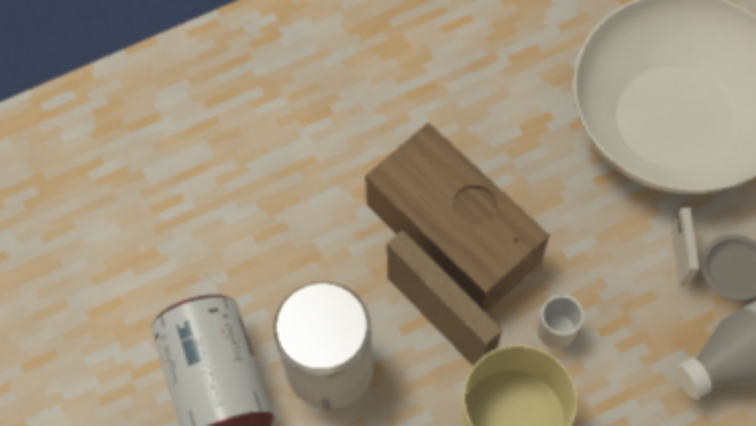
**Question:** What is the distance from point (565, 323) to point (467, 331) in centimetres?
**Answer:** 11.1

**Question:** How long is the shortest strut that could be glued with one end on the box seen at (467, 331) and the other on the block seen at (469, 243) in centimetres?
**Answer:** 1.6

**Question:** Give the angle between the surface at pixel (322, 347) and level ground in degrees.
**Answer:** 0

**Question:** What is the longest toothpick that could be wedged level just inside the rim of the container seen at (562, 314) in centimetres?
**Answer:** 3.1

